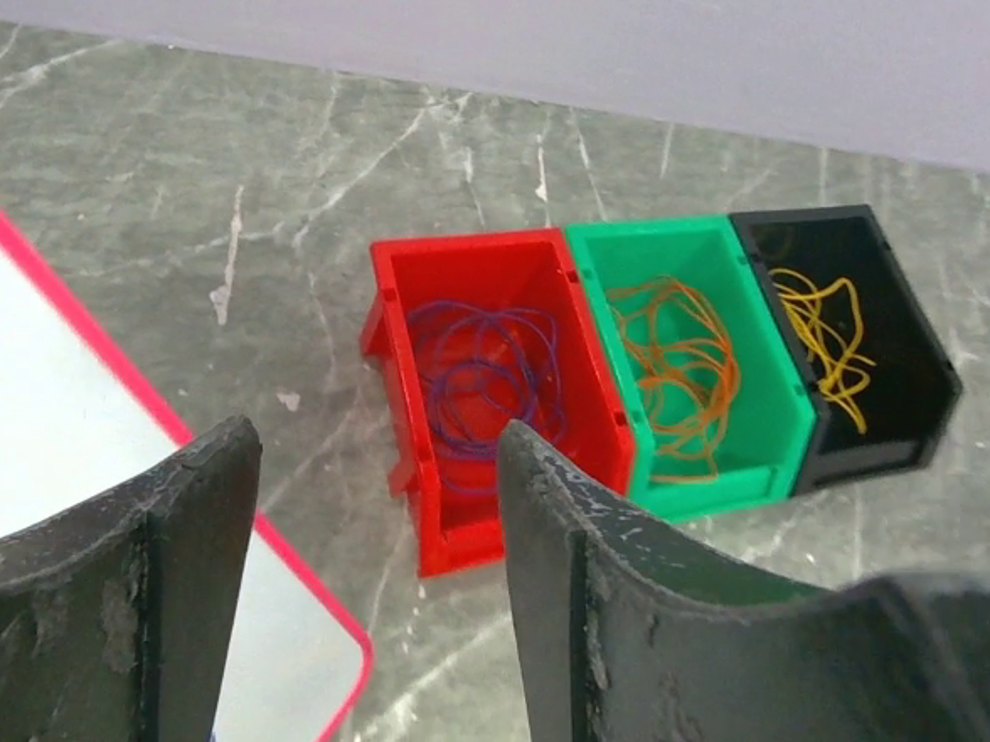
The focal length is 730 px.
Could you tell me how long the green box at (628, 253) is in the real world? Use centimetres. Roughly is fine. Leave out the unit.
18
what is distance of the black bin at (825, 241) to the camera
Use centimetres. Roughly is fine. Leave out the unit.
52
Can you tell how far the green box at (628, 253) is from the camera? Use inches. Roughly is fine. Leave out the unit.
18
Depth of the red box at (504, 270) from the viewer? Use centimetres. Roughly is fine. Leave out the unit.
45
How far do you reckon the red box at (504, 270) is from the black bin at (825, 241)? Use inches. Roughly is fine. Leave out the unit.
10
